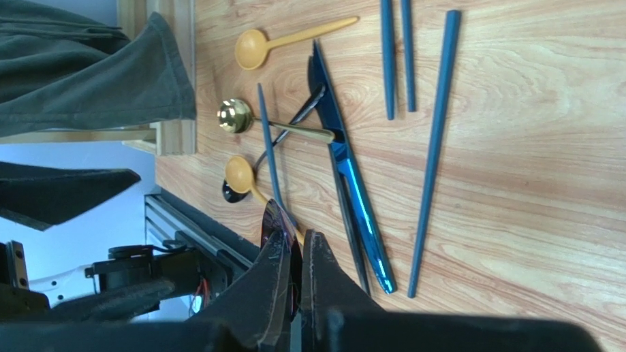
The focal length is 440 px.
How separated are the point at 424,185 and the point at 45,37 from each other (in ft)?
1.76

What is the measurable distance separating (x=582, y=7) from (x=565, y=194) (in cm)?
8.9

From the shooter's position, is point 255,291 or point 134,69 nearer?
point 255,291

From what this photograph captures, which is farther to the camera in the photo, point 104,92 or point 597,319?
point 104,92

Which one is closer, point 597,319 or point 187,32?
point 597,319

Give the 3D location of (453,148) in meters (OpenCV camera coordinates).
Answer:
(0.086, -0.017, 0.275)

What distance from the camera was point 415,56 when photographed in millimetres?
296

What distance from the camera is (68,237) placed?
797mm

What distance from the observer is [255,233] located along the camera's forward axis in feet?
1.63

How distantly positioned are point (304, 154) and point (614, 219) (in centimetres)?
25.3

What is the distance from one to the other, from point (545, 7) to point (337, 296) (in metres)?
0.21

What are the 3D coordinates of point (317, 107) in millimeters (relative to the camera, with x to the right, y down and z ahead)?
(3, -59, 384)

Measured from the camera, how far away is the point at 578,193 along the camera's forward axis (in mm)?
217

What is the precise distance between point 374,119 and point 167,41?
0.34 m

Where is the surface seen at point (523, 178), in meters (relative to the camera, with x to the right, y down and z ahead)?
(0.113, 0.001, 0.239)

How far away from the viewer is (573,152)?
21.8 cm

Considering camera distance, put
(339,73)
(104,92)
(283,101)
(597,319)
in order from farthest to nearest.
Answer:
(104,92)
(283,101)
(339,73)
(597,319)

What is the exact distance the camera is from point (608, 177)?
8.14 inches

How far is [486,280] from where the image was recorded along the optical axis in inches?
10.26

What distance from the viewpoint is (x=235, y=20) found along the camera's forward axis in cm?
50.5

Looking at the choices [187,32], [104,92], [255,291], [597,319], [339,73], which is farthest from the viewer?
[187,32]

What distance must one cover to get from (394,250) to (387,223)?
0.79 inches

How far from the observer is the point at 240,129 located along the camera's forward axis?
48.6cm
